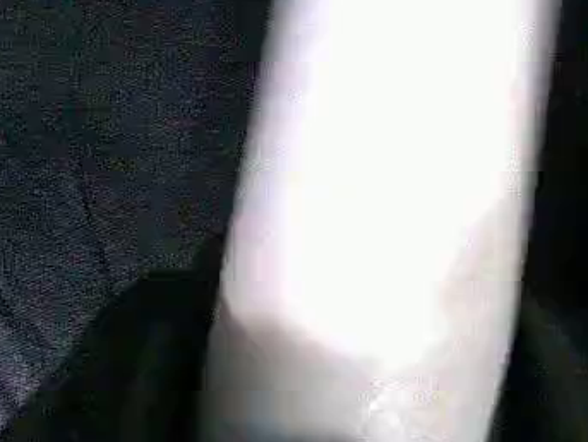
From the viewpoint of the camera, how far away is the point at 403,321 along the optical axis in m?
0.08

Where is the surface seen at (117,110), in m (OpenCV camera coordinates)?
(-0.034, -0.021, 0.132)

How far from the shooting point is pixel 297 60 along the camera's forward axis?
3.40 inches

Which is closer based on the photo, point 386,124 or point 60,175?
point 386,124

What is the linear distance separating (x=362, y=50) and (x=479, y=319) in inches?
1.40

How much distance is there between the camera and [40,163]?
0.13 m

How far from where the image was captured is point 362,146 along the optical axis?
8.2 centimetres

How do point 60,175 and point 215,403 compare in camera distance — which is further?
point 60,175

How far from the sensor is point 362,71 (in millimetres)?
84

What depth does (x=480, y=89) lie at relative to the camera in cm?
8.5

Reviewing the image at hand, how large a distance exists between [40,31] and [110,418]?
0.307 ft

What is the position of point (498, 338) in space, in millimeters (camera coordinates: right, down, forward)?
(25, 14, 82)

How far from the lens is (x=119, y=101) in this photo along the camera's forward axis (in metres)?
0.13

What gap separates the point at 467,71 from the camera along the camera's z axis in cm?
8.5
